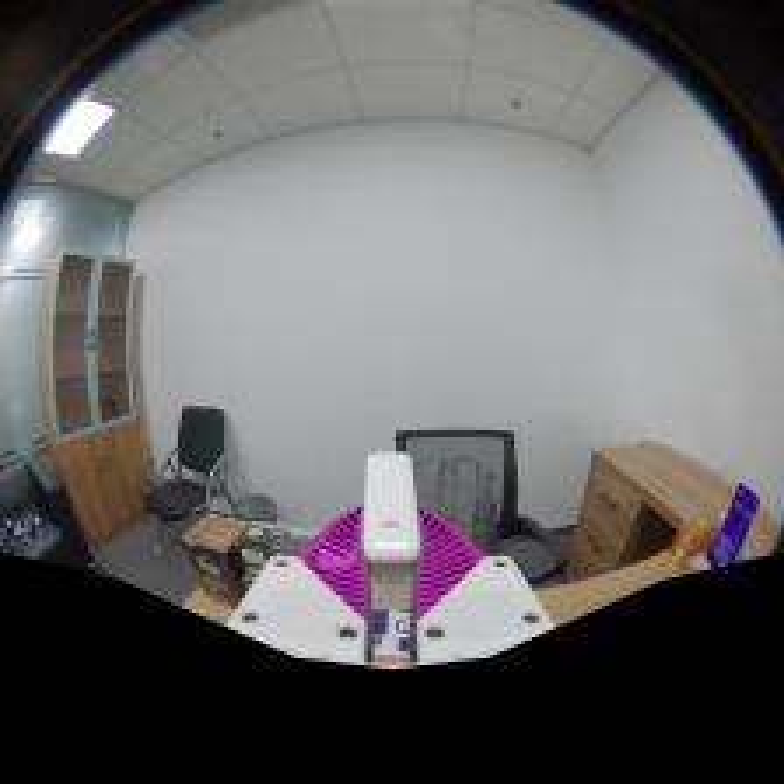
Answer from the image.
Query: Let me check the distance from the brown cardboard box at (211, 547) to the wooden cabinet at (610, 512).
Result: approximately 125 centimeters
